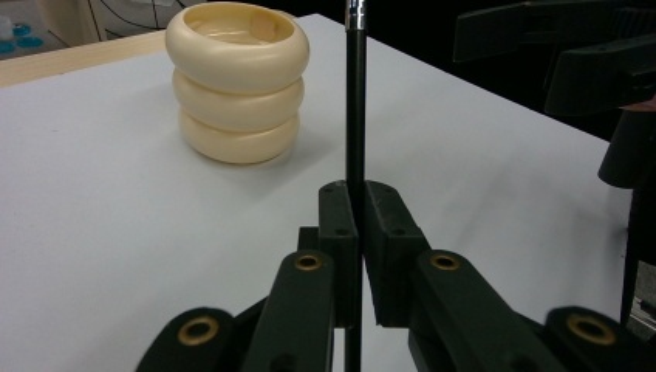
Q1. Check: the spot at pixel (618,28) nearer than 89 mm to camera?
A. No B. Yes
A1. A

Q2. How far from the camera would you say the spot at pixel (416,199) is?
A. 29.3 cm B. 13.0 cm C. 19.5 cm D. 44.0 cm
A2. A

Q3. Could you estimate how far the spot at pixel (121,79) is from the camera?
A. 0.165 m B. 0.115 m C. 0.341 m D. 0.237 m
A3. C

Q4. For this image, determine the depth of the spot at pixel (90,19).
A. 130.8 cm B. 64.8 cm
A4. A

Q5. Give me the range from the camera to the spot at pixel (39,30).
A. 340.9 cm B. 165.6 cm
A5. B

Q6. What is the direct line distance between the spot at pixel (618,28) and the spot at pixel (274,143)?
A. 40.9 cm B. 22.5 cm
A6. B

